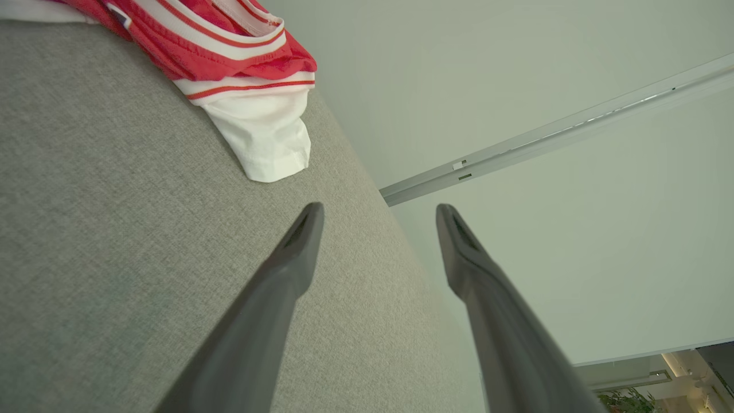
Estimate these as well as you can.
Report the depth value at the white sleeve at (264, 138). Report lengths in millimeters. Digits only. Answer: 208
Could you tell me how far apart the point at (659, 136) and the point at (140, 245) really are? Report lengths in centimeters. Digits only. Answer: 95.9
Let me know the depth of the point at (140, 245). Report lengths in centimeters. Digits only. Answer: 13.6
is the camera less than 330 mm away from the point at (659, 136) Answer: nope
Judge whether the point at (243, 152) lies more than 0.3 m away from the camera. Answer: nope
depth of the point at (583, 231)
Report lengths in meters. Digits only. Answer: 0.788
